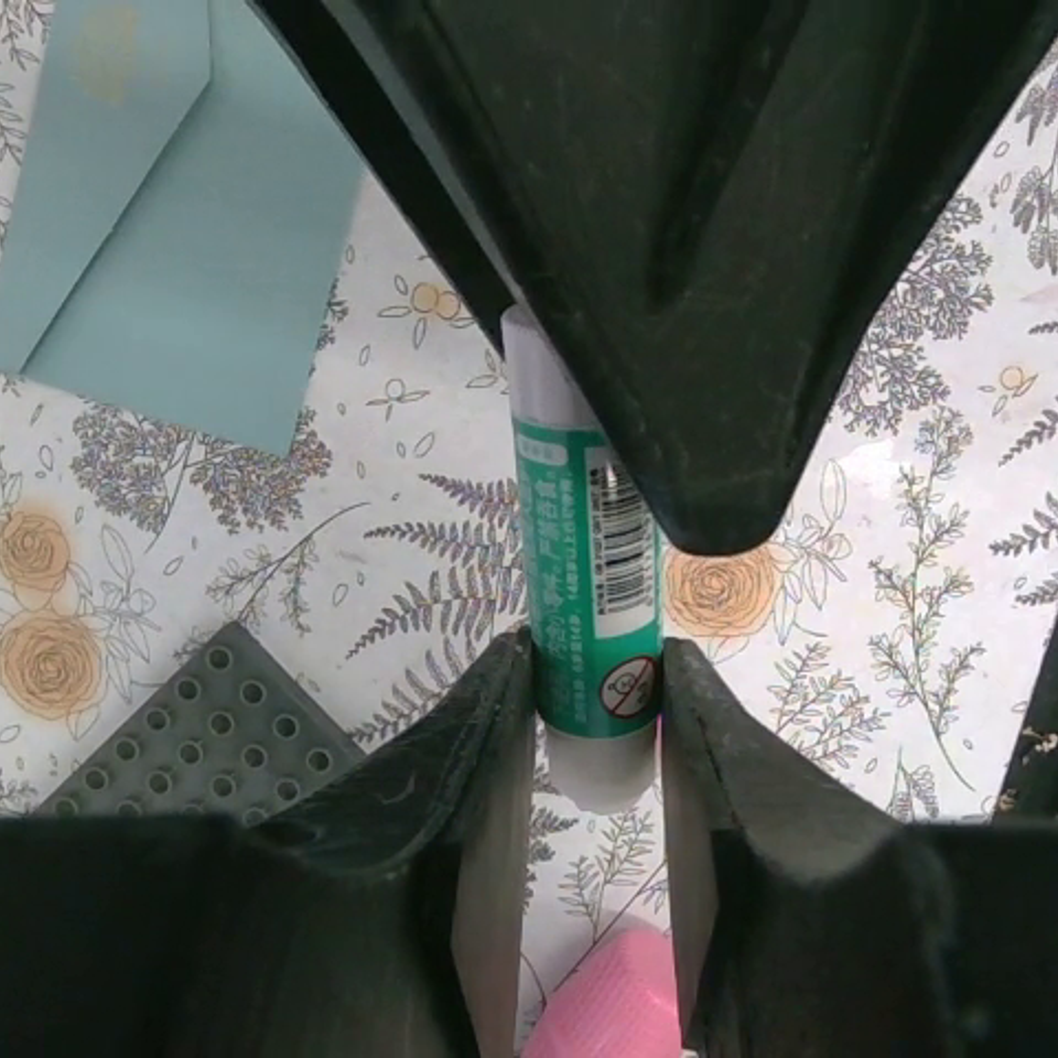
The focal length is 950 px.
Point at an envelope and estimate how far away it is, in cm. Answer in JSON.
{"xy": [190, 177], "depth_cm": 31.0}
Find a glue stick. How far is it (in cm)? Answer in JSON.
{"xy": [591, 541], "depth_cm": 12.2}
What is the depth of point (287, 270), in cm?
31.3
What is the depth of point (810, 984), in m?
0.053
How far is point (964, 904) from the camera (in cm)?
3.4
